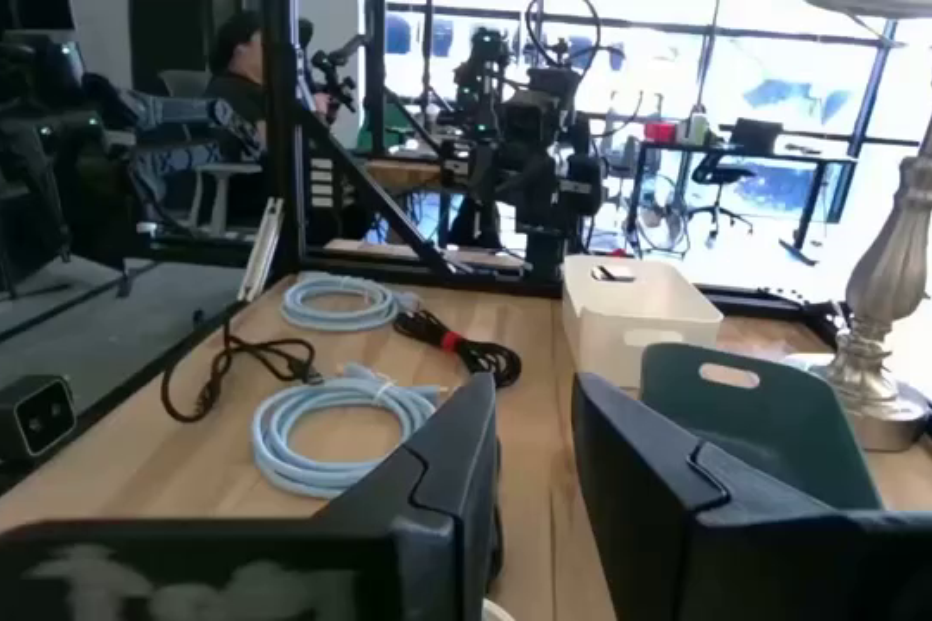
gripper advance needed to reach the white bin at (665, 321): 39.4 cm
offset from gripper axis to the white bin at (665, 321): right by 15.2 cm and down by 14.2 cm
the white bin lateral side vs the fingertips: right
